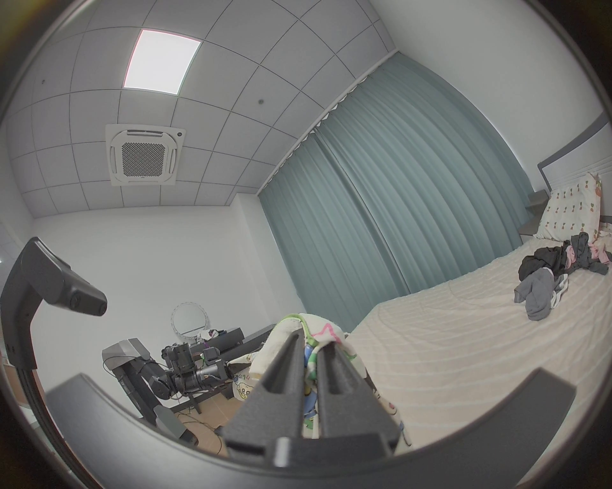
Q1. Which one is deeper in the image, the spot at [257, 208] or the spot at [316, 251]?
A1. the spot at [257, 208]

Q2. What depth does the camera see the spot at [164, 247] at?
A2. 2.01 m

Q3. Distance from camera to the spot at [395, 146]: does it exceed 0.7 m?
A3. yes

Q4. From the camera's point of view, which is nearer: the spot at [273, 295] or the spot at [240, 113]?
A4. the spot at [240, 113]

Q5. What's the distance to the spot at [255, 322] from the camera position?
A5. 2.42 m

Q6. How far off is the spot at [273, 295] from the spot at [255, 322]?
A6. 0.56 m

